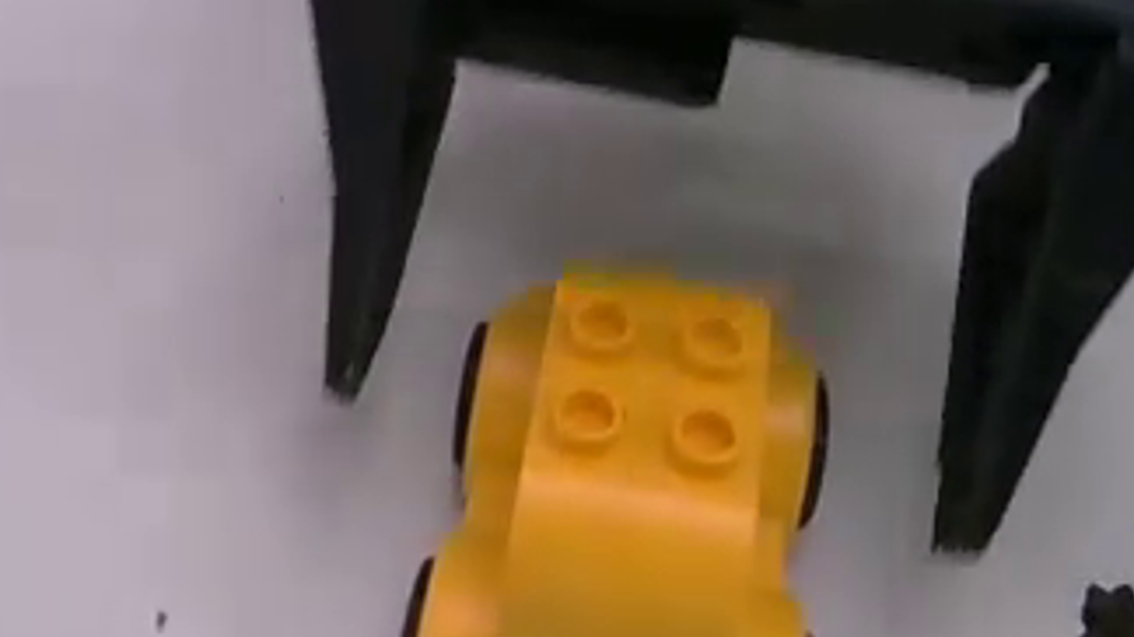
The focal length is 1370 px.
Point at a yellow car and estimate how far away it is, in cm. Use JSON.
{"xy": [621, 530], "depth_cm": 18.6}
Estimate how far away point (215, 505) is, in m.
0.248
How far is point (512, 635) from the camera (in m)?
0.192
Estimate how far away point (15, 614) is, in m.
0.235
